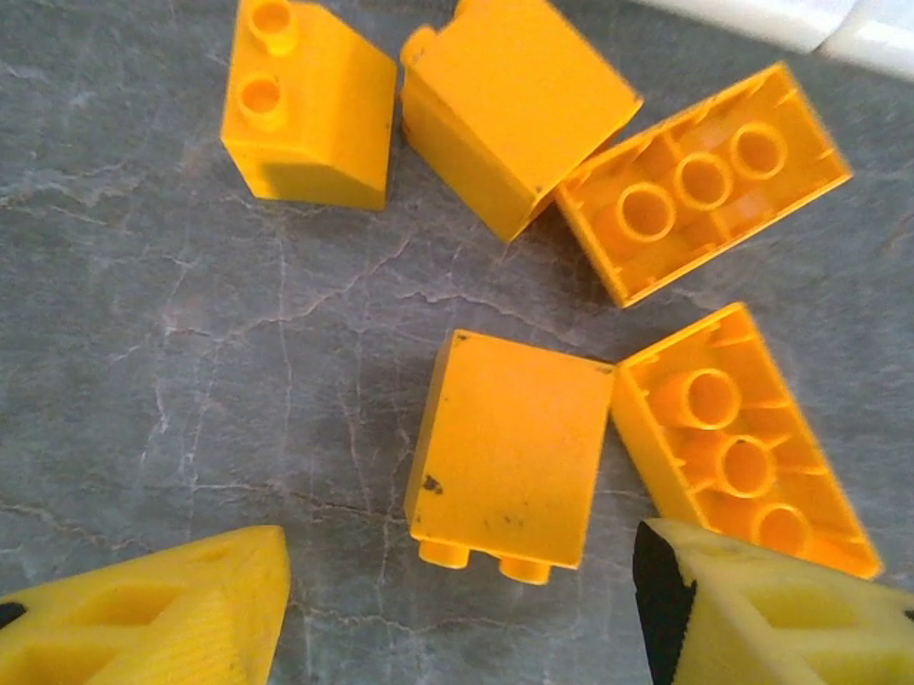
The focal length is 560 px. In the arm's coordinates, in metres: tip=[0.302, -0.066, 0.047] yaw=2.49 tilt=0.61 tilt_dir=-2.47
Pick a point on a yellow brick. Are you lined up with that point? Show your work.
Yellow brick: at (309, 93)
Spot straight below the gripper: (451, 544)
Gap right in the image ≈ -0.026 m
Gap up in the image ≈ 0.086 m
Image right, in the arm's axes = (cos(yaw), sin(yaw)) = (cos(2.49), sin(2.49)) = (-0.795, 0.606)
Image up, in the arm's axes = (-sin(yaw), cos(yaw)) = (-0.606, -0.795)
Move = gap right × image right + gap up × image up = -0.026 × (-0.795, 0.606) + 0.086 × (-0.606, -0.795) = (-0.031, -0.084) m
Goal = tip + move = (0.302, -0.066) + (-0.031, -0.084) = (0.271, -0.150) m
Length of the move = √((-0.031)² + (-0.084)²) = 0.090 m
Lined up (within 0.02 m)? 0.090 ≥ 0.02, so no
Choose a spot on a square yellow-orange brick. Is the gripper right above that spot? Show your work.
Square yellow-orange brick: at (509, 448)
Spot straight below the gripper: (451, 544)
Gap right in the image ≈ 0.011 m
Gap up in the image ≈ 0.016 m
Image right, in the arm's axes = (cos(yaw), sin(yaw)) = (cos(2.49), sin(2.49)) = (-0.795, 0.606)
Image up, in the arm's axes = (-sin(yaw), cos(yaw)) = (-0.606, -0.795)
Move = gap right × image right + gap up × image up = 0.011 × (-0.795, 0.606) + 0.016 × (-0.606, -0.795) = (-0.018, -0.006) m
Goal = tip + move = (0.302, -0.066) + (-0.018, -0.006) = (0.284, -0.072) m
Length of the move = √((-0.018)² + (-0.006)²) = 0.019 m
Lined up (within 0.02 m)? 0.019 < 0.02, so yes
